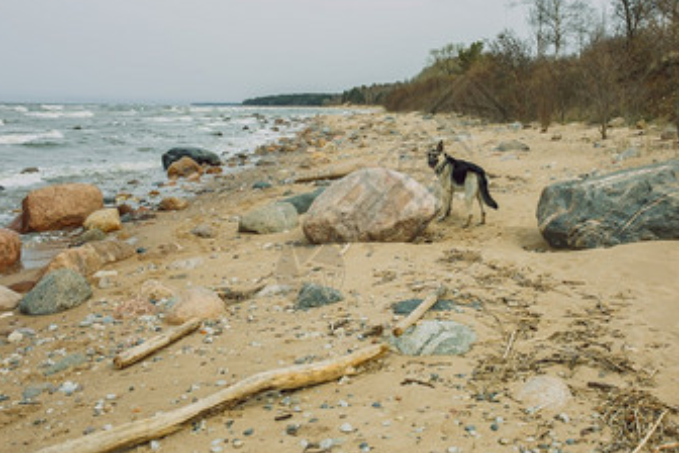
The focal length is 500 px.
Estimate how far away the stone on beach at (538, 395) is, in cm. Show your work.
Endpoints: (512, 393), (571, 394)
Actual size ≈ 36.9 cm
Apparent size = sqrt((571 - 512)^2 + (394 - 393)^2) = 59 px
Distance = focal length * actual size / apparent size = 500 * 36.9 / 59 = 312.7 cm
